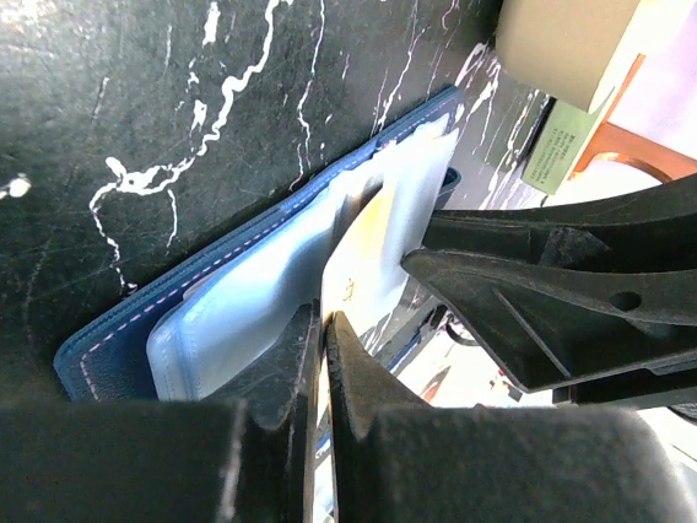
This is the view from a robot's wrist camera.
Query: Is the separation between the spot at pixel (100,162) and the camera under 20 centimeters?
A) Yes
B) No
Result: A
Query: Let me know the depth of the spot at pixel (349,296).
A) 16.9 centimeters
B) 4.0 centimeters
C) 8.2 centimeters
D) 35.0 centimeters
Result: A
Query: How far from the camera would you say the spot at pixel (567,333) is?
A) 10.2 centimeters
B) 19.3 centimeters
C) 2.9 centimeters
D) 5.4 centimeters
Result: B
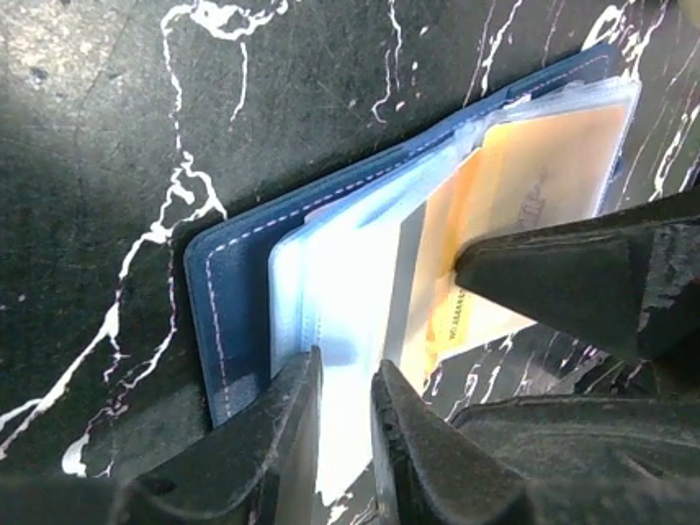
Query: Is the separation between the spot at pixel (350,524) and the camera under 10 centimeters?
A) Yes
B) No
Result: B
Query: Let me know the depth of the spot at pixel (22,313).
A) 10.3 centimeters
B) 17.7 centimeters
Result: A
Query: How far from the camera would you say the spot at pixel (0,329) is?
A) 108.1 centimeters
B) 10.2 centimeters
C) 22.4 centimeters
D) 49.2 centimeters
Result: B
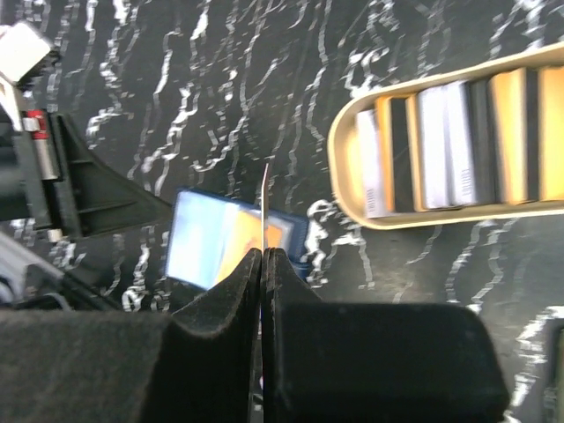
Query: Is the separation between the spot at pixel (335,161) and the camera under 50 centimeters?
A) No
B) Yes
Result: B
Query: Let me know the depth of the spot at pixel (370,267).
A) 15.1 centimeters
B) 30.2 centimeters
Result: B
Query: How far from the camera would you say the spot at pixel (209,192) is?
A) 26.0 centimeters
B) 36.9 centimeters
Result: B
